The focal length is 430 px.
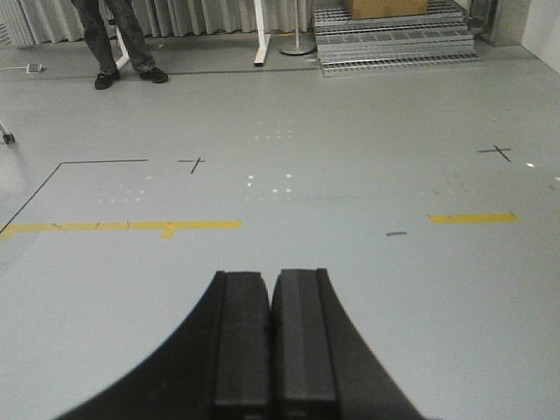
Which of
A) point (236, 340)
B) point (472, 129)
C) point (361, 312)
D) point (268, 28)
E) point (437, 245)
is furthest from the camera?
point (268, 28)

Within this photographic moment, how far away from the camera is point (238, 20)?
3.53m

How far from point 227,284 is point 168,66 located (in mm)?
3159

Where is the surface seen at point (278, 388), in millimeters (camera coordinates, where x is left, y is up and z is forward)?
(-2, -46, 101)

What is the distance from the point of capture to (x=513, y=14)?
110.26 inches

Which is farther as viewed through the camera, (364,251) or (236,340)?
(364,251)

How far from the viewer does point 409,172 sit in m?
1.75

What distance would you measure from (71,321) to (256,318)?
1317 millimetres

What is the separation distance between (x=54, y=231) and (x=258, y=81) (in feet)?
5.13

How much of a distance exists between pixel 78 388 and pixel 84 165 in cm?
117.2

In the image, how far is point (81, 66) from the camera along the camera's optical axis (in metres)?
3.24

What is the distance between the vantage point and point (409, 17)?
2.88 meters

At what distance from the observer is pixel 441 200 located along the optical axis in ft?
5.20

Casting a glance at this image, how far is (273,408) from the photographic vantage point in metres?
0.10

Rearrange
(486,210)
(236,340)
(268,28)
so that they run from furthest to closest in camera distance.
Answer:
(268,28)
(486,210)
(236,340)

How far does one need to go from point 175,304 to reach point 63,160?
116.1 centimetres

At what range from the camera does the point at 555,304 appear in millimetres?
1175

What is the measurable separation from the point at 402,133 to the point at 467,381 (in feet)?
4.08

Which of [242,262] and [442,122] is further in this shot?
[442,122]

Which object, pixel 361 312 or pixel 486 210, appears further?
pixel 486 210

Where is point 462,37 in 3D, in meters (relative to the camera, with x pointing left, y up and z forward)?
(-1.201, 0.955, 2.723)

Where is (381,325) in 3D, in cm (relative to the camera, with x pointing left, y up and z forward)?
(-29.9, -36.7, 116.2)

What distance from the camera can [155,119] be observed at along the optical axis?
2.37m
